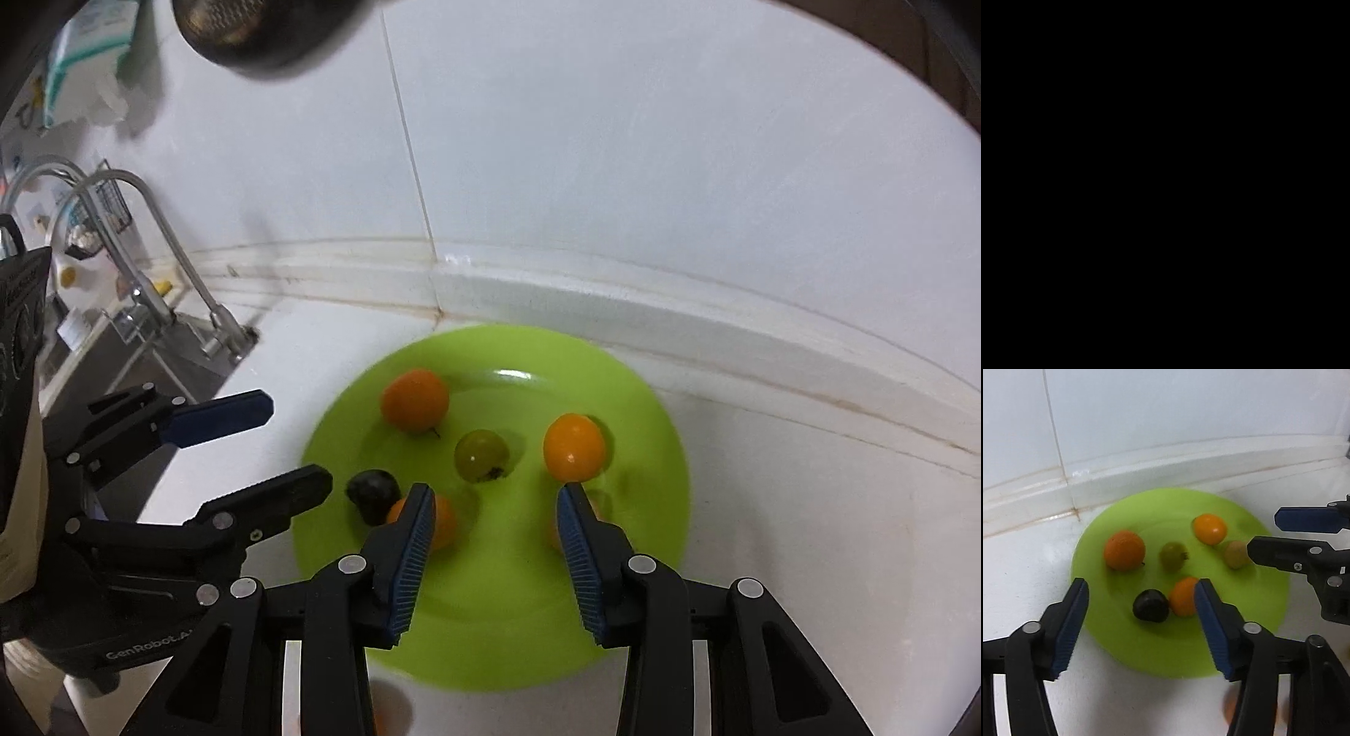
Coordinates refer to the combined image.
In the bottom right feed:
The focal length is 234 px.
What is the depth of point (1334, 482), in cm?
35.3
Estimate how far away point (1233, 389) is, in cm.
25.5
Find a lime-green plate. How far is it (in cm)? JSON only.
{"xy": [1262, 600], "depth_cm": 19.0}
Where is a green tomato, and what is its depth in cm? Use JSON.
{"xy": [1173, 557], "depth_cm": 21.2}
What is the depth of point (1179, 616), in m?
0.183
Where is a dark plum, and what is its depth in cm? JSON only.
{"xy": [1151, 605], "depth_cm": 17.7}
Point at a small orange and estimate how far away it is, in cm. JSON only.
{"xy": [1184, 597], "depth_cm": 17.9}
